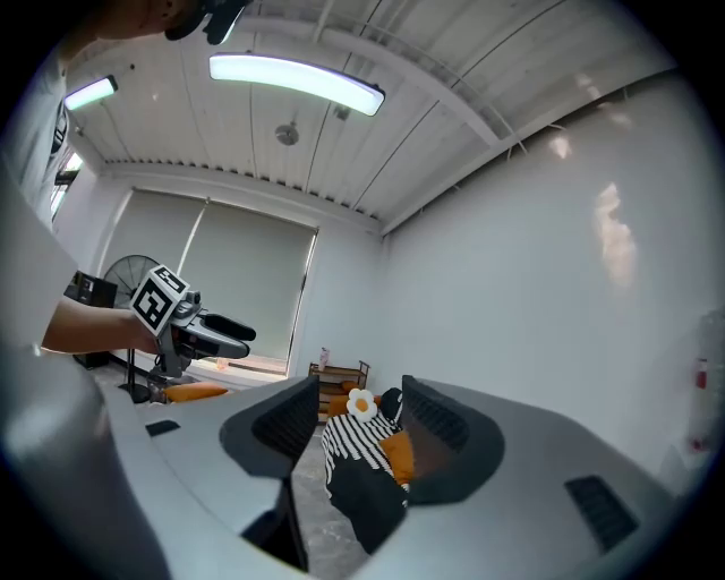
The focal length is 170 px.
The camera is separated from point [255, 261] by 79.8 inches.
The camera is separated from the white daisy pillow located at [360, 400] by 57.5 inches.
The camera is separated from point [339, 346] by 85.4 inches.
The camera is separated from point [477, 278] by 45.8 inches.
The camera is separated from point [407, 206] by 80.3 inches.
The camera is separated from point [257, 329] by 76.9 inches.
